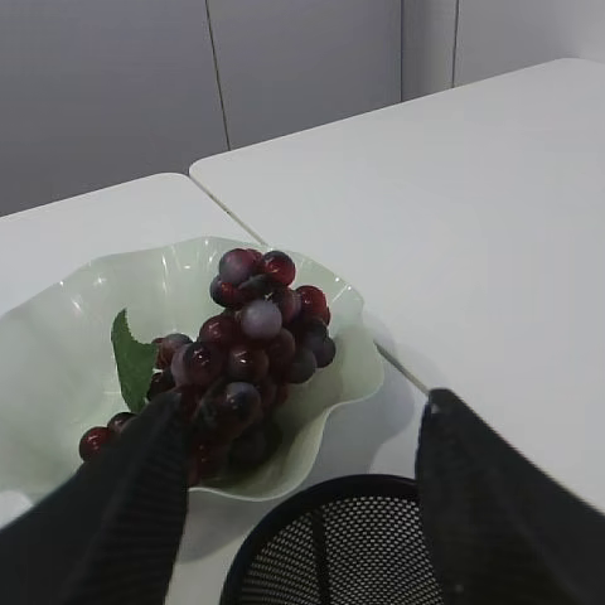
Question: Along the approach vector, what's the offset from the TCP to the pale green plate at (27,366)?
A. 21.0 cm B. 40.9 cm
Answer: A

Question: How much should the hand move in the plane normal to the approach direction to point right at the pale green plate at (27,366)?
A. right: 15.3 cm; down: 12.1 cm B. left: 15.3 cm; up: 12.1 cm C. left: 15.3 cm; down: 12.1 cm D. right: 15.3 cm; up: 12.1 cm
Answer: C

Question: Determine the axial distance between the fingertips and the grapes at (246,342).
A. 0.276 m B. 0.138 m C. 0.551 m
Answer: B

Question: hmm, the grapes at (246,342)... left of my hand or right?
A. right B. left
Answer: B

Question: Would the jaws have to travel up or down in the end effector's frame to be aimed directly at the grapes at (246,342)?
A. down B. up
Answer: A

